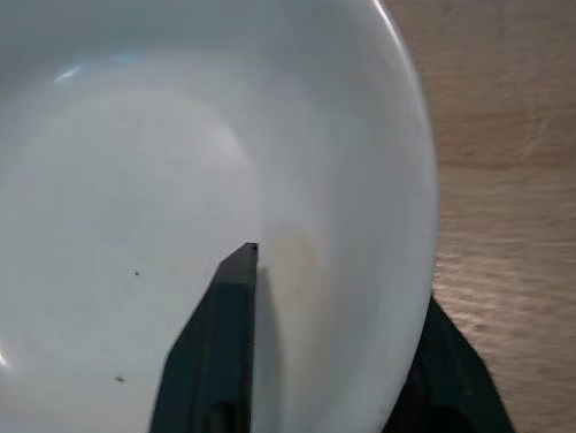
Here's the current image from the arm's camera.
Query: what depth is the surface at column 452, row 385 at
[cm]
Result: Approximately 6.9 centimeters.
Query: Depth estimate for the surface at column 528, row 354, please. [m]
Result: Approximately 0.102 meters.
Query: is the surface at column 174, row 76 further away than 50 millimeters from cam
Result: Yes.
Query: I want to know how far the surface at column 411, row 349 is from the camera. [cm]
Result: Approximately 7.0 centimeters.
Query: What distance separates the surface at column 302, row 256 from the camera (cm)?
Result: Approximately 10.6 centimeters.
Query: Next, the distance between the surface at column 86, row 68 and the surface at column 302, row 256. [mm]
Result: Approximately 82 millimeters.
